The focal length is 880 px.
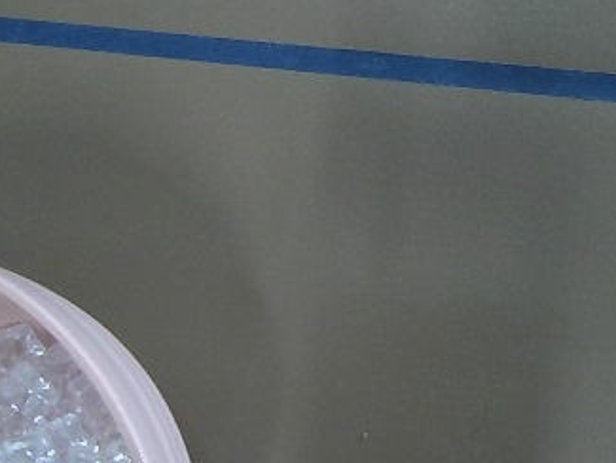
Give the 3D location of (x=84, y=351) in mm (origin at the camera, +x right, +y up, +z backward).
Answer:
(-60, -32, -246)

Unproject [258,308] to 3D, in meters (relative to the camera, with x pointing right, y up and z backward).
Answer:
(-0.018, -0.029, -0.334)

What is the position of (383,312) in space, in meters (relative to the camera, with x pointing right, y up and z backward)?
(0.028, -0.029, -0.323)

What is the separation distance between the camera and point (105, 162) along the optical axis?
13.85 inches

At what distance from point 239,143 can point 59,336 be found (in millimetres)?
118

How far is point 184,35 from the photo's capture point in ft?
1.130

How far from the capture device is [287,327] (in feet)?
1.087

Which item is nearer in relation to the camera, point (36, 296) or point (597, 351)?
point (36, 296)

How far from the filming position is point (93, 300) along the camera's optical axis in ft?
1.152

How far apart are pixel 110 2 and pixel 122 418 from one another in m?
0.182

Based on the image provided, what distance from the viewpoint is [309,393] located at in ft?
1.078

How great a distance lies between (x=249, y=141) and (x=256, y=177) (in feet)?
0.047

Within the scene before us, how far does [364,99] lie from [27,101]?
13.8 cm

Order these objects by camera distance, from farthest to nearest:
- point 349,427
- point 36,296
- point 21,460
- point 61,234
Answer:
point 61,234 → point 349,427 → point 21,460 → point 36,296

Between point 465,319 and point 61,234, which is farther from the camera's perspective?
point 61,234

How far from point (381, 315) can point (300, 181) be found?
59 millimetres

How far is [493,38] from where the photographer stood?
314mm

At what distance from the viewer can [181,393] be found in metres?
0.341

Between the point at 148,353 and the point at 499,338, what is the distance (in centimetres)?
13.3

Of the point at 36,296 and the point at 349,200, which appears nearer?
the point at 36,296

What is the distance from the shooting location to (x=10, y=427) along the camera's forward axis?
30.8 centimetres

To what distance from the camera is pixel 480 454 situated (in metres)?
0.313

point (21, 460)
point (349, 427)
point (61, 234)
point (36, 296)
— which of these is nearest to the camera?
point (36, 296)
